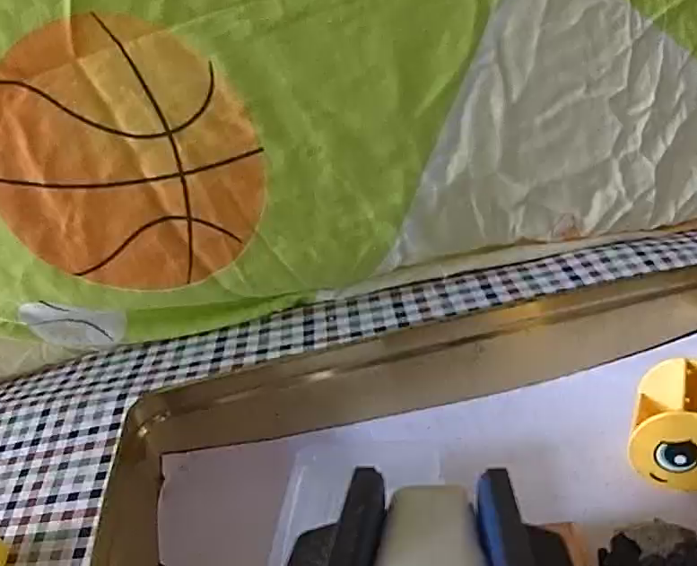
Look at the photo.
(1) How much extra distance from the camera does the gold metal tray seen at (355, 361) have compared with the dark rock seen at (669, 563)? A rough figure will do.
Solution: 10 cm.
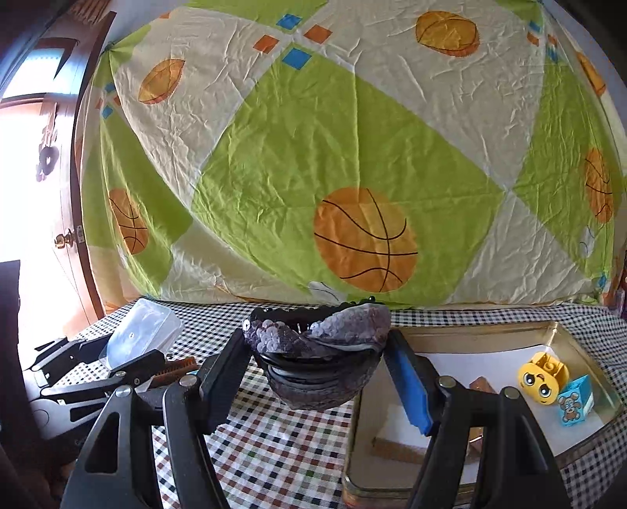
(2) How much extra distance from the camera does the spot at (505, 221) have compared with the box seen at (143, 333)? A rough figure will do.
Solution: 13 cm.
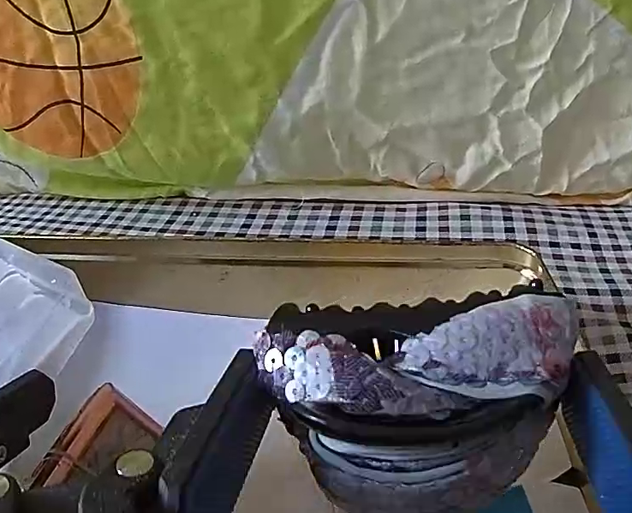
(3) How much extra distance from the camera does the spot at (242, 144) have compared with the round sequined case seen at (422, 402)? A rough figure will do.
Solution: 23 cm.
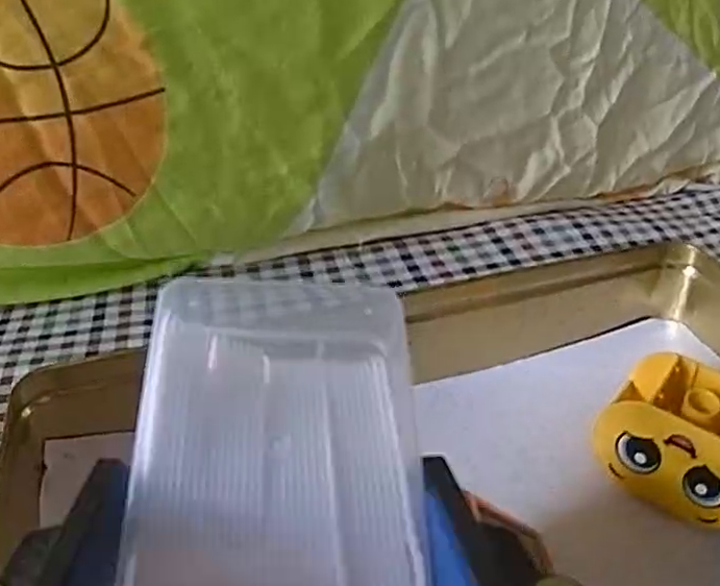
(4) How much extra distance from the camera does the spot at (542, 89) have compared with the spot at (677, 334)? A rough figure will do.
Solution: 7 cm.
